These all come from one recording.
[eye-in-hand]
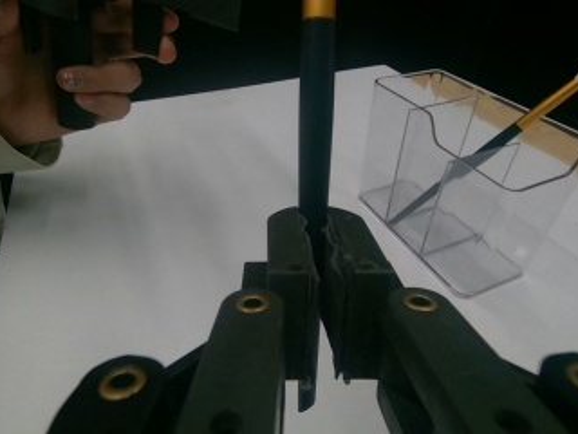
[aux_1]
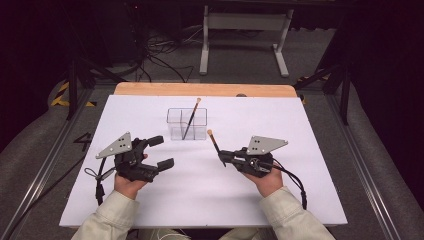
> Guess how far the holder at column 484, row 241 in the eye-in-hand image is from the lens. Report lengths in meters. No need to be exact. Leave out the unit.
0.23
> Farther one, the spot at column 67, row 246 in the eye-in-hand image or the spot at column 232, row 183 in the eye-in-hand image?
spot at column 232, row 183 in the eye-in-hand image
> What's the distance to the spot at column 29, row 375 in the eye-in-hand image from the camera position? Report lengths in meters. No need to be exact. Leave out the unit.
0.21
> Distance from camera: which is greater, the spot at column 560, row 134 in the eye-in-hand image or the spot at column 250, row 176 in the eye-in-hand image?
spot at column 250, row 176 in the eye-in-hand image
